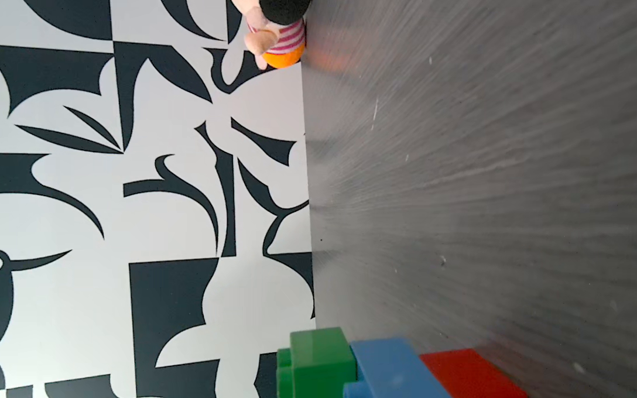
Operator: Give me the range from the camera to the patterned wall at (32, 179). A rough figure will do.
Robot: Approx. 70 centimeters.
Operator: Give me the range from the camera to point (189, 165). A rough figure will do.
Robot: Approx. 72 centimeters.
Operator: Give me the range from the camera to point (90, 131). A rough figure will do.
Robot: Approx. 71 centimeters.
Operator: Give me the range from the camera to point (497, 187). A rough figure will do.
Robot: Approx. 10 centimeters.
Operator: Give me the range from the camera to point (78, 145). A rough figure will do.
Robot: Approx. 71 centimeters.
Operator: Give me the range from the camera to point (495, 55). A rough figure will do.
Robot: Approx. 10 centimeters.
